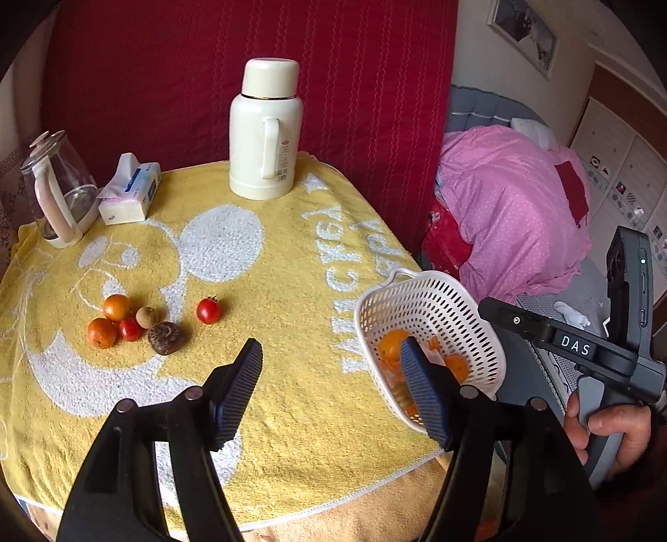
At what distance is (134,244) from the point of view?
1.030 ft

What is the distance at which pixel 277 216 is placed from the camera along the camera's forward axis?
0.407 m

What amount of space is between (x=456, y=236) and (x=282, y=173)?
101.9 centimetres

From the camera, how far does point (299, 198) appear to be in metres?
0.458

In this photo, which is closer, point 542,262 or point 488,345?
point 488,345

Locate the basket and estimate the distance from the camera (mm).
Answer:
[417,300], 321 mm

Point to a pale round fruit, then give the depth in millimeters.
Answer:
[146, 317], 240 millimeters

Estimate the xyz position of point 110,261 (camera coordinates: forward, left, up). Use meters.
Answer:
(0.282, 0.334, 0.022)

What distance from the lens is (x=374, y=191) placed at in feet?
3.501

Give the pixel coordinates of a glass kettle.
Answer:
(58, 188)

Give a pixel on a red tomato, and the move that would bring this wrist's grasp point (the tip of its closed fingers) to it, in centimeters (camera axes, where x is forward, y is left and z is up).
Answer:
[130, 329], offset (9.5, 23.2, -2.8)

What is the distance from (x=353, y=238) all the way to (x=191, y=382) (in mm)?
314

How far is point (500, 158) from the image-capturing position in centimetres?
100.9

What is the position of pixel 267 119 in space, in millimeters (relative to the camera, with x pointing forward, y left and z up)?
(317, 92, 227)

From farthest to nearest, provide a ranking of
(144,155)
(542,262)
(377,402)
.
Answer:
1. (542,262)
2. (144,155)
3. (377,402)

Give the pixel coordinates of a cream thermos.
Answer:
(264, 138)

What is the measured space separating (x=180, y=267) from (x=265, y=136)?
219 millimetres

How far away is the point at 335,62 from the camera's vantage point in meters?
0.702

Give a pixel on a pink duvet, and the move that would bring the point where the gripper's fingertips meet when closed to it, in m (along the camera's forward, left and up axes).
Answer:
[509, 209], offset (0.736, -0.752, 0.315)

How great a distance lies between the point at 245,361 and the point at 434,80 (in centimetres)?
127.2

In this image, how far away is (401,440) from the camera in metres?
0.232

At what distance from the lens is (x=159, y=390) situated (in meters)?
0.213

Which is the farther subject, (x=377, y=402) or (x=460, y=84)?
(x=460, y=84)
